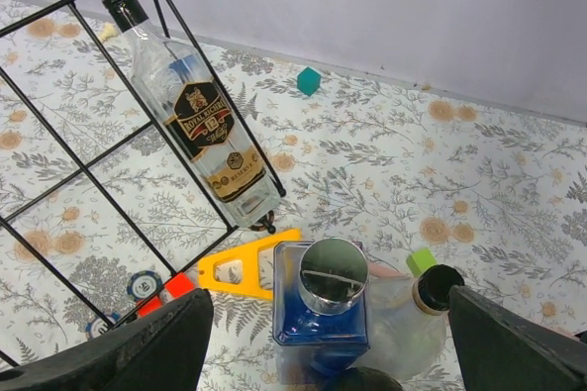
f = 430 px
In an unmirrored copy of the camera image, which side of the green block at pixel (416, 257) would the yellow triangle at pixel (244, 252) appear on: right or left?
=> left
Project the centers of the bottle at pixel (171, 78) and the green block at pixel (416, 257) onto the image's horizontal axis. Which end of the resulting interval, right or left, comes from the bottle at pixel (171, 78)?
=> left
If you slide a sheet of paper down over the printed photo from its top edge, which of the bottle at pixel (171, 78) or the green block at pixel (416, 257) gets hidden first?
=> the bottle
Treating the image as a 2D array with row 0 at the bottom, is the bottle at pixel (171, 78) in a lower-numbered row than the green block at pixel (416, 257)?
=> no
